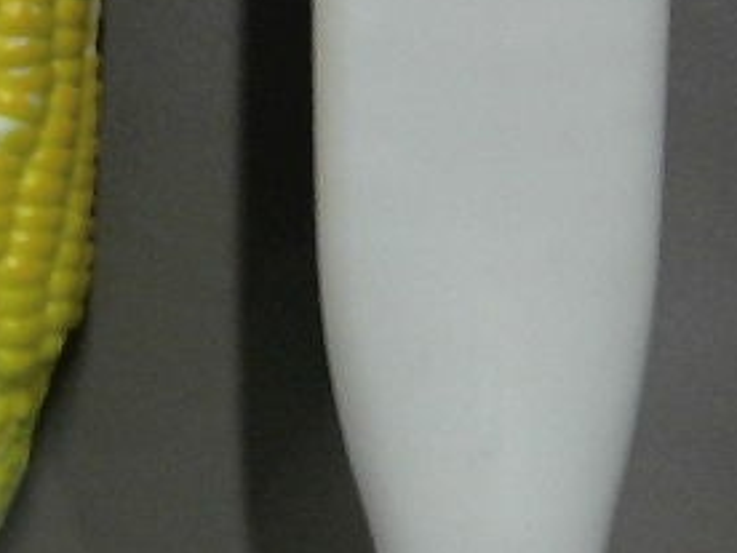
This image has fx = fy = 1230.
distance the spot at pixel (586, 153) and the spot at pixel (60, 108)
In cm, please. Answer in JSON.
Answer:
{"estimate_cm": 7.8}
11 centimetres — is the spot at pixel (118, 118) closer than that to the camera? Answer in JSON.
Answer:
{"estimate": false}
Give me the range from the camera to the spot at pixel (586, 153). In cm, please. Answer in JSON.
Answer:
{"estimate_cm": 11.2}
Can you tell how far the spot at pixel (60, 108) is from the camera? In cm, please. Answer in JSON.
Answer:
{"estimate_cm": 16.0}
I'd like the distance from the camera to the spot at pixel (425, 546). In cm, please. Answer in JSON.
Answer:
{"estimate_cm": 12.0}
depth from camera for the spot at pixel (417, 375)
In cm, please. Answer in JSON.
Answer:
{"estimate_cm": 11.6}
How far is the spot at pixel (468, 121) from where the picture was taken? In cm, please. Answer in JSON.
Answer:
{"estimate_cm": 11.0}
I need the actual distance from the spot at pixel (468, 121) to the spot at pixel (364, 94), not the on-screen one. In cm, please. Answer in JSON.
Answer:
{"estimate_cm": 1.0}
